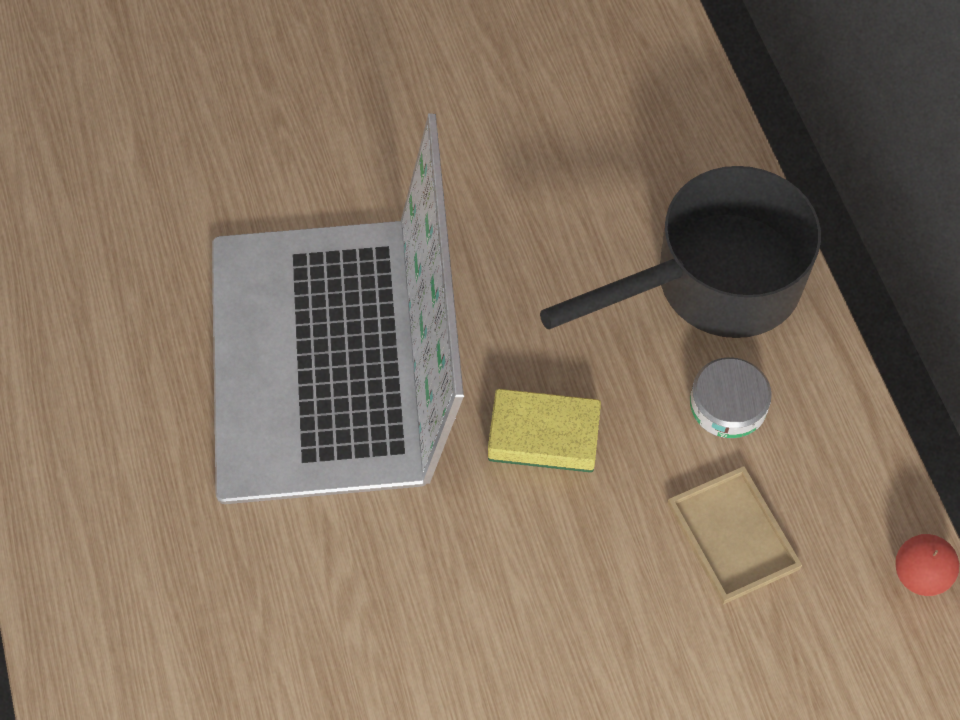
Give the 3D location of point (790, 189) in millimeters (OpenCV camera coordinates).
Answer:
(345, -190, 1733)

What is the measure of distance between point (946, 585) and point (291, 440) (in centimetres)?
69.6

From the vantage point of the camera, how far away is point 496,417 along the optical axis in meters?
1.670

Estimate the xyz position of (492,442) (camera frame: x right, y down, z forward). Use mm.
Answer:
(13, 88, 1657)

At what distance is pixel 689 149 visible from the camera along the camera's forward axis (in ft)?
6.127

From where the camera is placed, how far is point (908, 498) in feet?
5.428

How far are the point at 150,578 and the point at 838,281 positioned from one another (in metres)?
1.364

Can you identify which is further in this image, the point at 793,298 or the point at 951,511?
the point at 951,511

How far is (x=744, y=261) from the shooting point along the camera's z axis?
1789mm

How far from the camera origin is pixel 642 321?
1758 millimetres

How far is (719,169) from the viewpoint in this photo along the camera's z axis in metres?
1.739

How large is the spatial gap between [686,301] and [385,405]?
351mm

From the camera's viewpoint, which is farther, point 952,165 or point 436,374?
point 952,165

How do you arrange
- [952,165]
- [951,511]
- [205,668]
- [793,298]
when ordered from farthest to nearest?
1. [951,511]
2. [952,165]
3. [793,298]
4. [205,668]

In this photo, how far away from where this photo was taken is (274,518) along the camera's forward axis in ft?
5.419

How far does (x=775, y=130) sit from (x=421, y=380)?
1.252 m

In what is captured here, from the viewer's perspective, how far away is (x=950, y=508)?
7.761 ft
